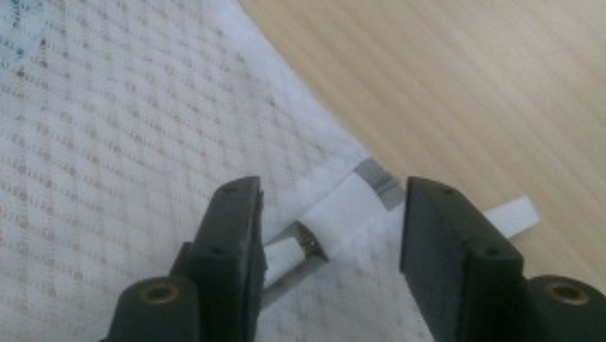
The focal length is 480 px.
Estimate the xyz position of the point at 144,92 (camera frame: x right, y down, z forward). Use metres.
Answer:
(-0.051, -0.025, 0.152)

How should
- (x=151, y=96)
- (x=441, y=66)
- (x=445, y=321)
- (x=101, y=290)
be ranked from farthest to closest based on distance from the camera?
(x=441, y=66) > (x=151, y=96) > (x=101, y=290) > (x=445, y=321)

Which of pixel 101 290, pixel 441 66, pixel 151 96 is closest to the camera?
pixel 101 290

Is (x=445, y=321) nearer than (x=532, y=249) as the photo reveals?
Yes

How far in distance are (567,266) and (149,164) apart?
0.468ft

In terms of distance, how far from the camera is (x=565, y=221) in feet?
0.55

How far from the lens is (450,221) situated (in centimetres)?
8.2

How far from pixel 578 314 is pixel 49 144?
137 mm

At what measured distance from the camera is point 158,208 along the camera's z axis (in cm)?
14.0

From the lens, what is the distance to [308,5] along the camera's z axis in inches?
7.22

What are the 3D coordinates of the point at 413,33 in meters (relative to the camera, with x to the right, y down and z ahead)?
(0.043, -0.054, 0.188)

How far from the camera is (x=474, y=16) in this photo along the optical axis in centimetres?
19.8

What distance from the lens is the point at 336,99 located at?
6.67 inches

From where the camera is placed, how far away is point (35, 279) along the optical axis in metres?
0.12

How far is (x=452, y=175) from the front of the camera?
16.7 cm

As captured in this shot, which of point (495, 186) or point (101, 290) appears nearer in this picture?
point (101, 290)

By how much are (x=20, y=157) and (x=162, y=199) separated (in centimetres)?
4.2

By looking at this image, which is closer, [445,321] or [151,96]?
[445,321]

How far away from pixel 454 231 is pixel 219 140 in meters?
0.09

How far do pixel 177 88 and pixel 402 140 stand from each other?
79 mm

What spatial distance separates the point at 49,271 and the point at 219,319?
78mm

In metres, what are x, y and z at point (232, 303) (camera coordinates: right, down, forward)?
(-0.011, 0.021, 0.073)

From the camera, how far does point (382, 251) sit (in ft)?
0.48
